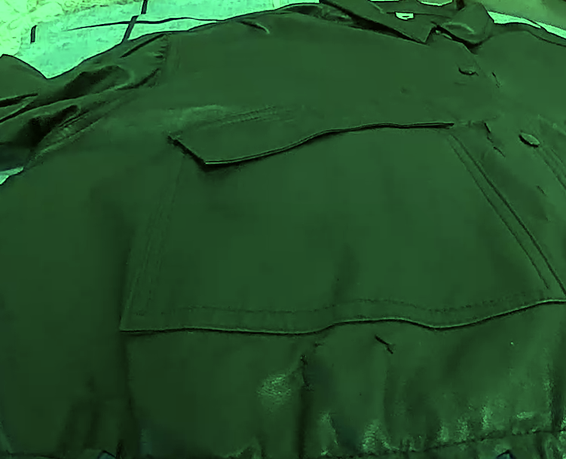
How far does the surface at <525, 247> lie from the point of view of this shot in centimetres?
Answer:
The estimated depth of the surface at <525, 247> from the camera is 21.2 cm.
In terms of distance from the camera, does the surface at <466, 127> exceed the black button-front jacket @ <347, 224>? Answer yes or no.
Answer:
yes
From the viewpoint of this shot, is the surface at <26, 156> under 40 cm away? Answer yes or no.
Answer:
yes
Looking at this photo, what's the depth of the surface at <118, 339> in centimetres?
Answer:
From the viewpoint of this photo, the surface at <118, 339> is 17.0 cm away.
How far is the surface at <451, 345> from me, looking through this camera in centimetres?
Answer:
The depth of the surface at <451, 345> is 17.1 cm.
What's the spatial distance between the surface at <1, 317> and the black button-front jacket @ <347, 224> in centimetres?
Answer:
A straight line from the surface at <1, 317> to the black button-front jacket @ <347, 224> would be 16.9 cm long.
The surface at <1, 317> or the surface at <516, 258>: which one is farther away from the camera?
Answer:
Of the surface at <1, 317> and the surface at <516, 258>, the one sitting further away is the surface at <516, 258>.
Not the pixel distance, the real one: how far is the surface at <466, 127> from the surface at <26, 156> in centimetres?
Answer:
The direct distance between the surface at <466, 127> and the surface at <26, 156> works out to 30.9 cm.
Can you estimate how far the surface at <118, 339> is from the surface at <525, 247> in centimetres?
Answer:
A straight line from the surface at <525, 247> to the surface at <118, 339> would be 19.4 cm long.
